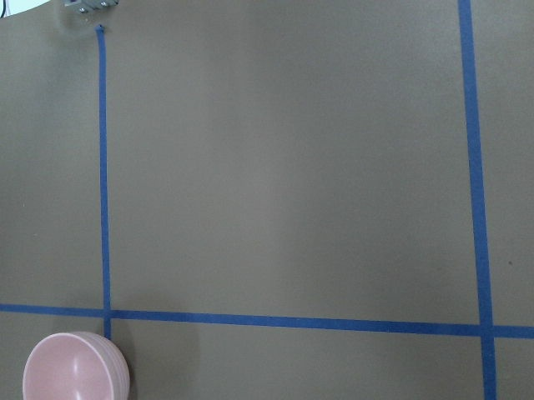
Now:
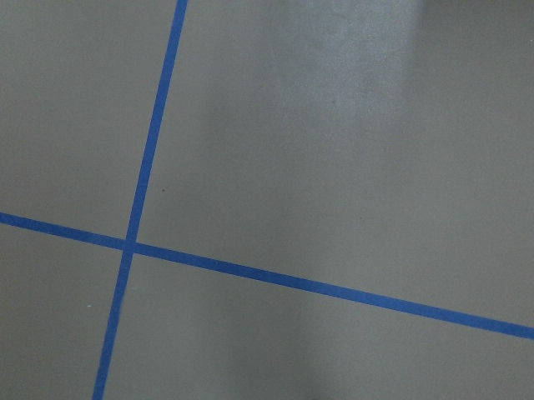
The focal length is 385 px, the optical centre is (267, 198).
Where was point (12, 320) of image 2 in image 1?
out of view
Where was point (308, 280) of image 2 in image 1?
out of view
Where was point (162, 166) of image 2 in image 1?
[500, 236]
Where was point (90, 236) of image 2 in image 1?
[437, 327]
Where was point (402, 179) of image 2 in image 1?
out of view
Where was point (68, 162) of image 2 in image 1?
[390, 254]
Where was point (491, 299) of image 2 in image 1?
out of view
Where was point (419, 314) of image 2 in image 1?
out of view
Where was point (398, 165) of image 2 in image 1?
out of view
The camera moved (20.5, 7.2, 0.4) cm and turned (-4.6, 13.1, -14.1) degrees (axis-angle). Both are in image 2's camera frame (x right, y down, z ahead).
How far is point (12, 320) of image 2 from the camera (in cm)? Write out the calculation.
Same point in image 1: out of view, so can't triangulate
Estimated depth ≈ 36.6 cm
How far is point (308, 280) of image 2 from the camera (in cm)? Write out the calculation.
Same point in image 1: out of view, so can't triangulate
Estimated depth ≈ 34.7 cm
